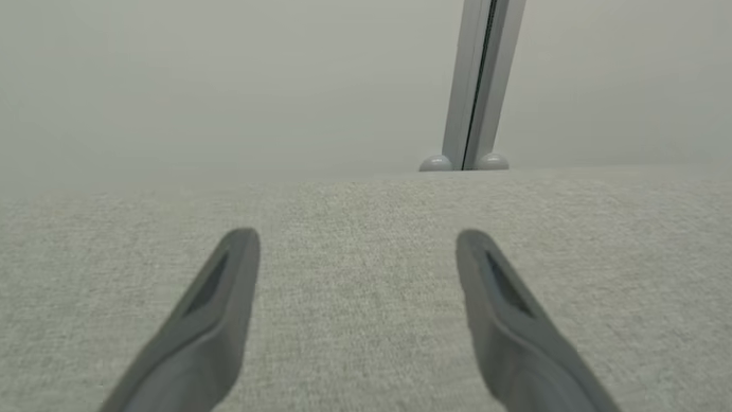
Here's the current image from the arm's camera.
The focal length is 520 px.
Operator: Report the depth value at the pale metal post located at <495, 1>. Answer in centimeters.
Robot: 55.4 centimeters
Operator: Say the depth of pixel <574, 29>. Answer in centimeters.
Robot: 56.9 centimeters
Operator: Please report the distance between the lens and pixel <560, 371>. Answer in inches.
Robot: 2.8 inches
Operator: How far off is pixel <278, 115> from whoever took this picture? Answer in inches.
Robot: 22.0 inches
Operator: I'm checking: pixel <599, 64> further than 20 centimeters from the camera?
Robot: yes
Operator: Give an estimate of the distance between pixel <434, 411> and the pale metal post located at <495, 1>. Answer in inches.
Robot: 20.1 inches
